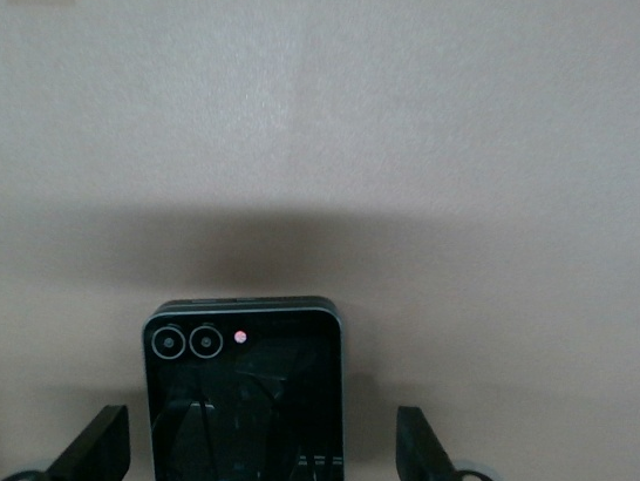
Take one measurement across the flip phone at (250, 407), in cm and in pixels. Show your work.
Real size ≈ 6.7 cm
Opposite edges: (149, 412), (341, 404)
Size in the image = √((341 - 149)² + (412 - 404)²) = 192 px
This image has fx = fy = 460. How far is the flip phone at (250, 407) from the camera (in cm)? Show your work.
Depth = focal length · real size / size in the image = 460 · 6.7 / 192 = 16.1 cm
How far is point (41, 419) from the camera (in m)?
0.18
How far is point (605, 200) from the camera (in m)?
0.17
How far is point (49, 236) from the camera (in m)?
0.17
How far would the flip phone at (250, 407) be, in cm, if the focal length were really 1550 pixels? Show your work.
Depth = focal length · real size / size in the image = 1550 · 6.7 / 192 = 54.1 cm
